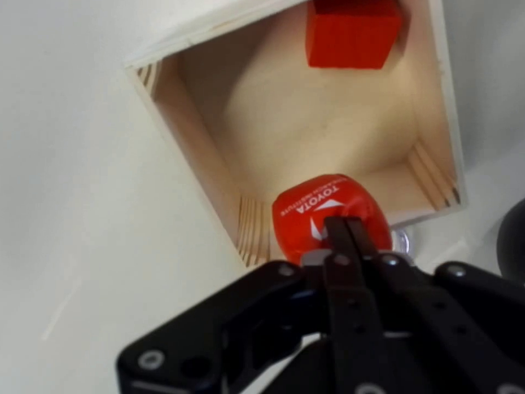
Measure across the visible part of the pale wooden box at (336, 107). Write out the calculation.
Physical span ≈ 12.9 cm
Edge pixels: (176, 151), (451, 77)
Span in the image = √((451 − 176)² + (151 − 77)²) = 285 px
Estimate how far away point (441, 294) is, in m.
0.10
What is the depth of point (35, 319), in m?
0.35
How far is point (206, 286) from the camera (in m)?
0.33
